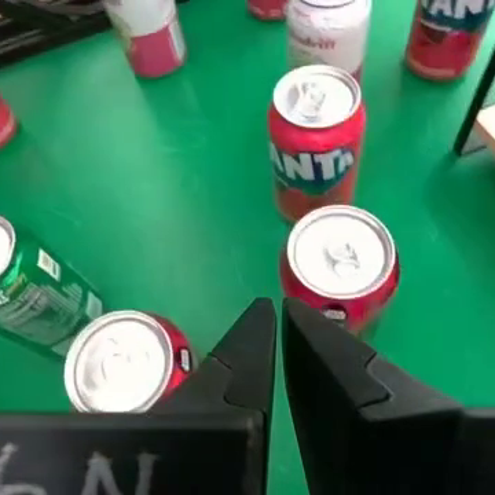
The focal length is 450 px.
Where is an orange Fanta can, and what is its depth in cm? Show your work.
Pixel: (316, 138)
Edge pixels: (268, 144), (362, 144)
Size in pixels = 362 - 268 = 94 px
Real size ≈ 6.1 cm
Depth = focal length * real size / size in pixels = 450 * 6.1 / 94 = 29.2 cm
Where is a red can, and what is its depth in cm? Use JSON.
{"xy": [341, 266], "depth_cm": 22.7}
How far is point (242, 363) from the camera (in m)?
0.071
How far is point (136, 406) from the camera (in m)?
0.208
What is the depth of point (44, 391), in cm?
34.1
